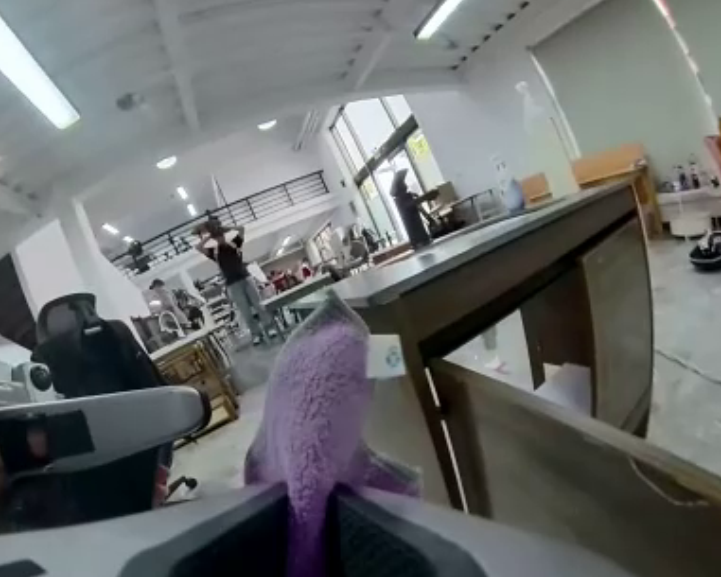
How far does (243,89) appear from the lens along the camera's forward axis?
2637mm

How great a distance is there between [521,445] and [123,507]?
0.28 m

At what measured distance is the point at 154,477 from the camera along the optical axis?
108 millimetres

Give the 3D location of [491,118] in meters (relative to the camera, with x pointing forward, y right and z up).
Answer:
(3.971, 1.953, 2.529)

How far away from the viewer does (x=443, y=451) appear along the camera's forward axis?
0.30 m

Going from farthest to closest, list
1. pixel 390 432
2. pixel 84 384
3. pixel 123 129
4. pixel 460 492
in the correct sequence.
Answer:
pixel 123 129
pixel 84 384
pixel 390 432
pixel 460 492

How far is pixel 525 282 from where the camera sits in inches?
14.83

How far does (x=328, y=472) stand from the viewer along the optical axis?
3.52 inches

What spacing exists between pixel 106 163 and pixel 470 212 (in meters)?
4.83

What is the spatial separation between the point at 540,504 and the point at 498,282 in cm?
24.4

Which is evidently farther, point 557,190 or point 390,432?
point 557,190

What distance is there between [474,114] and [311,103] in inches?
100.74

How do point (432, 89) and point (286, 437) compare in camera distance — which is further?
point (432, 89)

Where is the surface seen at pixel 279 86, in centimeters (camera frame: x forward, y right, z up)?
(289.5, -81.4, 231.1)

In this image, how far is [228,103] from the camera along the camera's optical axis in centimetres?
270.6

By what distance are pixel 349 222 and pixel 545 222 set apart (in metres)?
6.61

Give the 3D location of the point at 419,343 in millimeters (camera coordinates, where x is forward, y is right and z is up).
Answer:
(298, 62, -56)

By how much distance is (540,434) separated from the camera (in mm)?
175

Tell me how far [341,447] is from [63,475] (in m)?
0.14

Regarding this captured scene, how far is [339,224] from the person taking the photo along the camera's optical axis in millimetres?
6754

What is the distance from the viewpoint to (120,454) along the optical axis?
3.43 inches

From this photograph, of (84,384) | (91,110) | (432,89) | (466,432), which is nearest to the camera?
(466,432)

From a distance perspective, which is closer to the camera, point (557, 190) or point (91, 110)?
point (557, 190)
